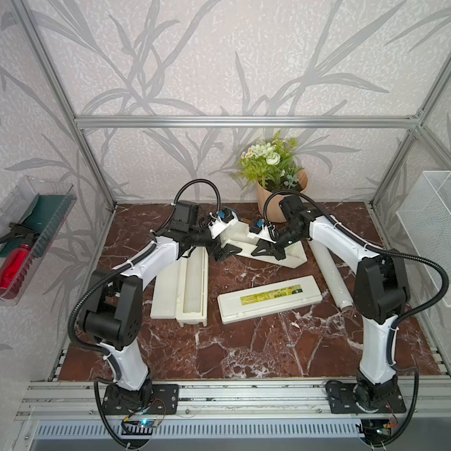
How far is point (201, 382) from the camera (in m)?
0.788
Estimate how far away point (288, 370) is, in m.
0.799
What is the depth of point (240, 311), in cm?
88.7
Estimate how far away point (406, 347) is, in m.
0.844
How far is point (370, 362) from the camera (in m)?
0.634
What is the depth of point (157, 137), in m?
1.026
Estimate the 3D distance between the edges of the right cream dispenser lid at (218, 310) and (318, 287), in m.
0.344
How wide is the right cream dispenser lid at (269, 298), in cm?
9.2
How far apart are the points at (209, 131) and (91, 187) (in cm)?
53.5
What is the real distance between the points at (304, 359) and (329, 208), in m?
0.652
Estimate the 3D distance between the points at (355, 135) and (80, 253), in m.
1.117
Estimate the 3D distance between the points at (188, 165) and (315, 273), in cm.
64.8
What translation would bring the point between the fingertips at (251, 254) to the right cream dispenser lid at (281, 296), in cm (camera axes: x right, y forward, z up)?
10.0, 2.5, -14.2
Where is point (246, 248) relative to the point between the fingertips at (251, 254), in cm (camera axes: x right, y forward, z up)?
-1.9, -3.2, 2.2
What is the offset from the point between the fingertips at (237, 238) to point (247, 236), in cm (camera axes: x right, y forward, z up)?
2.7, -7.9, 1.0
